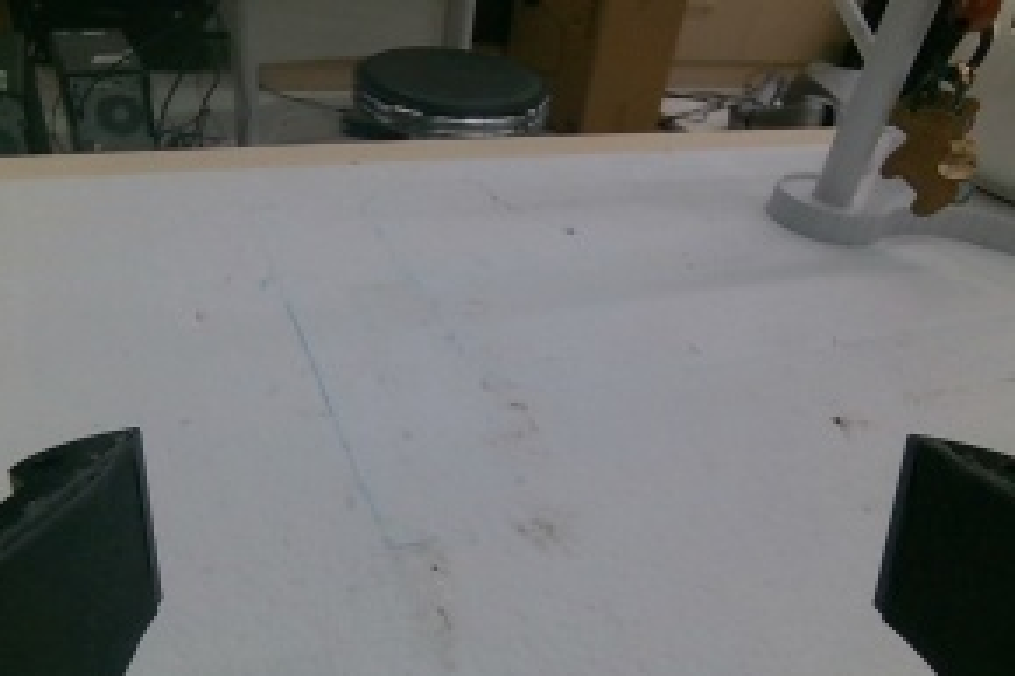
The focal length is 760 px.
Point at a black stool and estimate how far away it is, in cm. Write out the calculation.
Position in the image: (432, 92)
Opposite edges: (355, 91), (547, 91)
Span in the image = 547 − 355 = 192 px
Actual span ≈ 30.0 cm
Distance from the camera = focal length × actual span / span in the image = 760 × 30.0 / 192 = 118.8 cm
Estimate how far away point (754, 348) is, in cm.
29.7
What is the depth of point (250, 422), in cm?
23.4
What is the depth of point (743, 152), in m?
0.476
